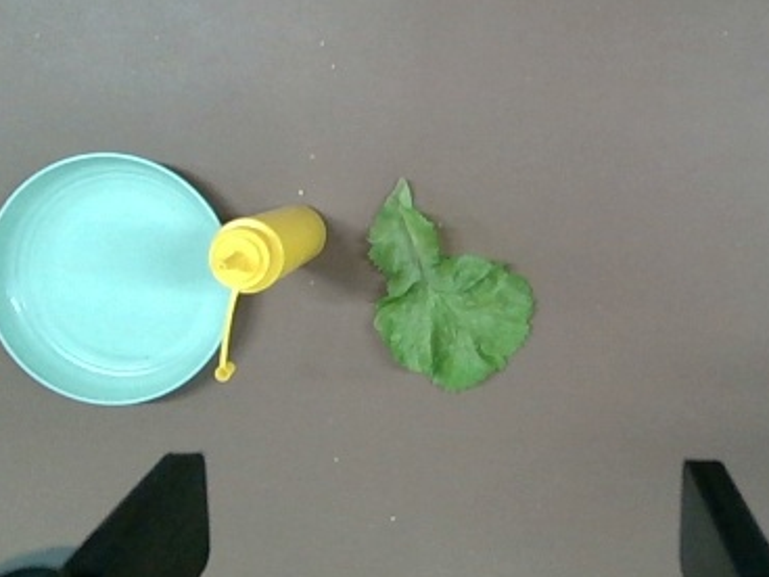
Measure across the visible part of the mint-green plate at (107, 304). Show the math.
Physical size ≈ 19.8 cm
Edges: (86, 155), (121, 403)
Size in the image = √((121 - 86)² + (403 - 155)²) = 250 px
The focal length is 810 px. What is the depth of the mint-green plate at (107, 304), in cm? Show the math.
Depth = focal length · physical size / size in the image = 810 · 19.8 / 250 = 64.2 cm
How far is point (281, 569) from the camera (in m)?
0.667
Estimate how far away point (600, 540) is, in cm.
66.2
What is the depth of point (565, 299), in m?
0.652
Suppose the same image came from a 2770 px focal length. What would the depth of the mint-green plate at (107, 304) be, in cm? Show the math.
Depth = focal length · physical size / size in the image = 2770 · 19.8 / 250 = 219.4 cm
